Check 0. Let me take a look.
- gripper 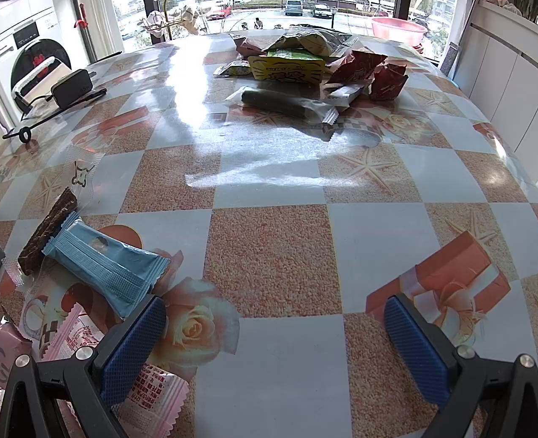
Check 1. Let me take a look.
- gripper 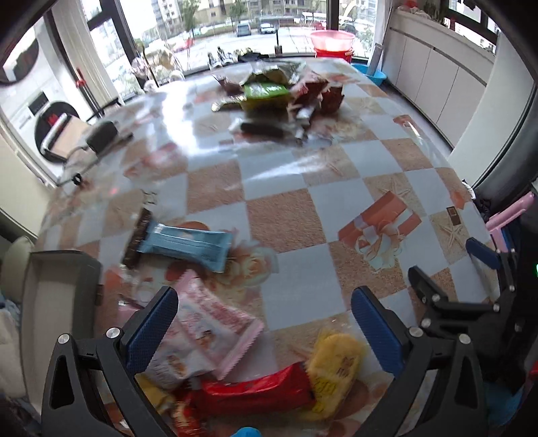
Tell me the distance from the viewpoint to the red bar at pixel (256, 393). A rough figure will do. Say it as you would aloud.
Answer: four inches
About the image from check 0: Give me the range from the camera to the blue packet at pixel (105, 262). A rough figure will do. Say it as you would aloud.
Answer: four inches
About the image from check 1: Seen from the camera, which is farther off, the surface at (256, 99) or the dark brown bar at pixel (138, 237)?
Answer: the surface at (256, 99)
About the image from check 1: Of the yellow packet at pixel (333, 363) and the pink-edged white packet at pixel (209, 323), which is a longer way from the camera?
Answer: the pink-edged white packet
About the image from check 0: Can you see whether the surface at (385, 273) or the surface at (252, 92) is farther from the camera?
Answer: the surface at (252, 92)
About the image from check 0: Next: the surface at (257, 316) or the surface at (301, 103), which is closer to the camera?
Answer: the surface at (257, 316)
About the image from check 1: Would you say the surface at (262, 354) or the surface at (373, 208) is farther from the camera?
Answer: the surface at (373, 208)
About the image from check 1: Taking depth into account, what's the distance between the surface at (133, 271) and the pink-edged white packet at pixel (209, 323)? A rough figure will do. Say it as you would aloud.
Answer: four inches
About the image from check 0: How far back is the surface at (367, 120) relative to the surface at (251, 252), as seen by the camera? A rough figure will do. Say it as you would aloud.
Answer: three inches
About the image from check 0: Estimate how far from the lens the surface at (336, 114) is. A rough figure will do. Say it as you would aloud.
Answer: eight inches
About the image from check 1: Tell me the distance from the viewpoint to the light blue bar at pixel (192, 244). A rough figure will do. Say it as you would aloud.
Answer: seven inches
